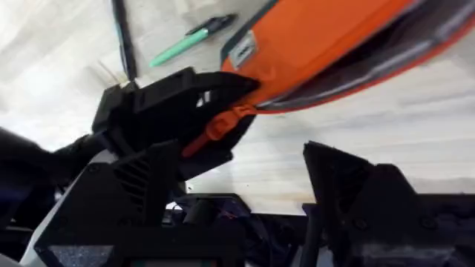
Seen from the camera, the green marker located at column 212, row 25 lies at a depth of 28.6cm.
